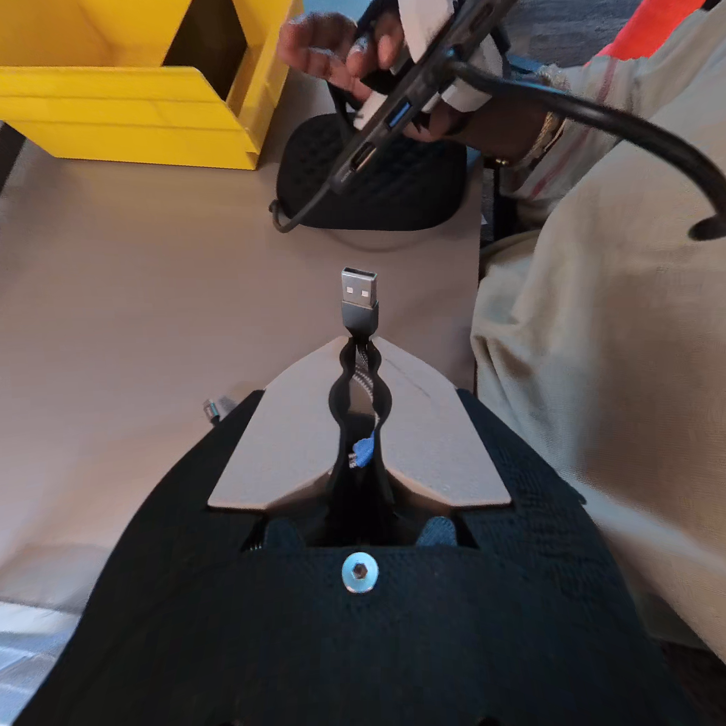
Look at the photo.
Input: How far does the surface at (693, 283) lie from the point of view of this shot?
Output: About 14.0 centimetres.
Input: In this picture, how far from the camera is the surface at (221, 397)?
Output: Its depth is about 27.2 centimetres.
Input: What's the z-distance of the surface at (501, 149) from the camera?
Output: The depth is 25.8 centimetres.
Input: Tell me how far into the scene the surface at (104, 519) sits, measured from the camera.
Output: I'd say 25.7 centimetres.
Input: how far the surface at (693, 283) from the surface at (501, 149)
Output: Looks like 19.0 centimetres.
